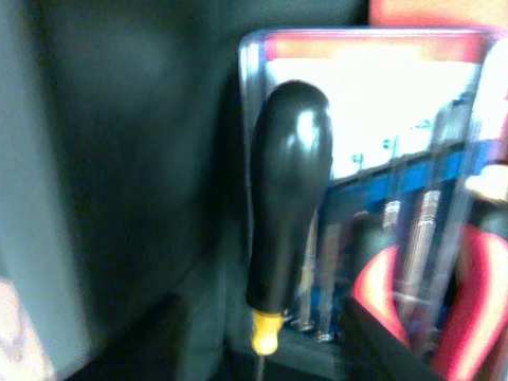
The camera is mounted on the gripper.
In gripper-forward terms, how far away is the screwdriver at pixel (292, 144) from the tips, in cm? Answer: About 2.3 cm, forward only.
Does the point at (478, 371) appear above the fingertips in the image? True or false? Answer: False.
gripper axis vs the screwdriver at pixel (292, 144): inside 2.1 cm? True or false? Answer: False
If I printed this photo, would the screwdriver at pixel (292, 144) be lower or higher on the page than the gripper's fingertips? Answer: The screwdriver at pixel (292, 144) is higher in the photo.
